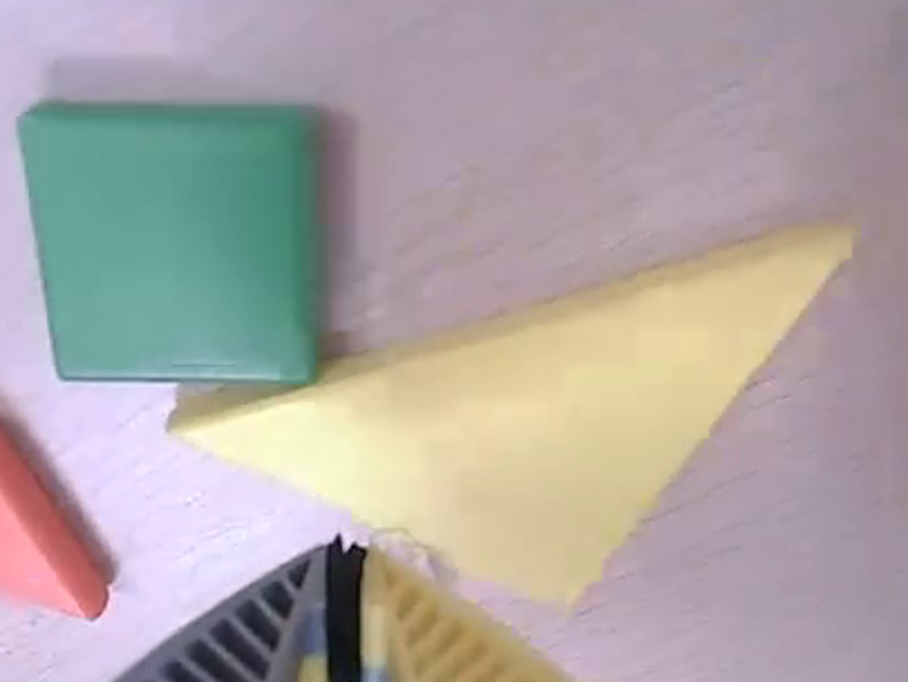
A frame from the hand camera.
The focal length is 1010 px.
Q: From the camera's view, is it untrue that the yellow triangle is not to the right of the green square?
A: Yes
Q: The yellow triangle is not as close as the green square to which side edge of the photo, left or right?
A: Left
